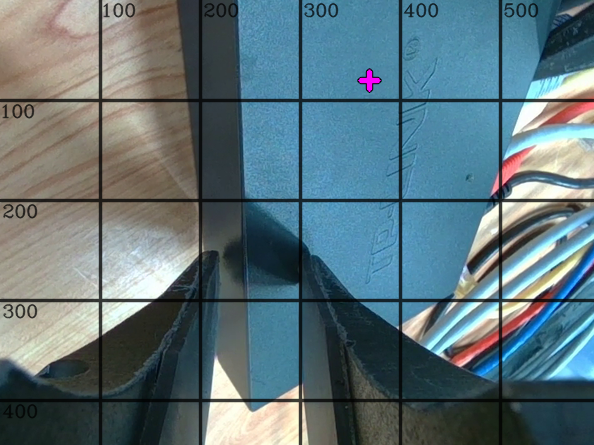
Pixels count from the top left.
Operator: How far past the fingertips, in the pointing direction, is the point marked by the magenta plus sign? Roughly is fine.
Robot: The point marked by the magenta plus sign is 2 cm ahead.
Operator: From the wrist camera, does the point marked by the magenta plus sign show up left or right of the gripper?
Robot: Right, I think.
